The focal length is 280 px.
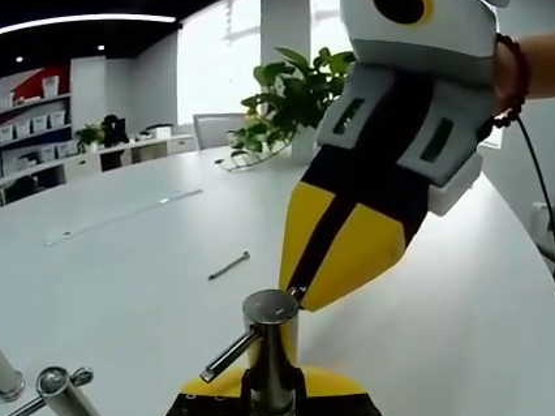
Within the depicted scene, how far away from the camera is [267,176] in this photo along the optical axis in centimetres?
61.1

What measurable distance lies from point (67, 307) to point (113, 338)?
6.9 centimetres

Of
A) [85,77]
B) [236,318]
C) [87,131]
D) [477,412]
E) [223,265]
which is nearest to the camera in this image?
[477,412]

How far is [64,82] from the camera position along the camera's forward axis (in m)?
3.639

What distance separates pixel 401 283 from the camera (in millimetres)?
213

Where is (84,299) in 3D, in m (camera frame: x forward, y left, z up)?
(0.180, 0.162, -0.071)

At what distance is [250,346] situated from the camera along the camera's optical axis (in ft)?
0.280

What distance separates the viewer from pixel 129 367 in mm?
124

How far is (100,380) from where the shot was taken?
110mm

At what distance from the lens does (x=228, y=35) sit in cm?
317.3

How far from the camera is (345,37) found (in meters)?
2.228

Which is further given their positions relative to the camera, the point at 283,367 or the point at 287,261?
the point at 287,261

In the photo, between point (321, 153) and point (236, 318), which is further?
point (236, 318)

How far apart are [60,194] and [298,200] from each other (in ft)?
2.444

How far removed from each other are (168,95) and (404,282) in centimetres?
483.5

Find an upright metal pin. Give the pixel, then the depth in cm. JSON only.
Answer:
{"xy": [272, 335], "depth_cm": 8.6}

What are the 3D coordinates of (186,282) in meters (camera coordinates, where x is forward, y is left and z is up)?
(0.214, 0.075, -0.060)

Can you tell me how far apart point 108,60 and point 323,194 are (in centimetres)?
617.9

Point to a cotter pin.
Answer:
(226, 355)
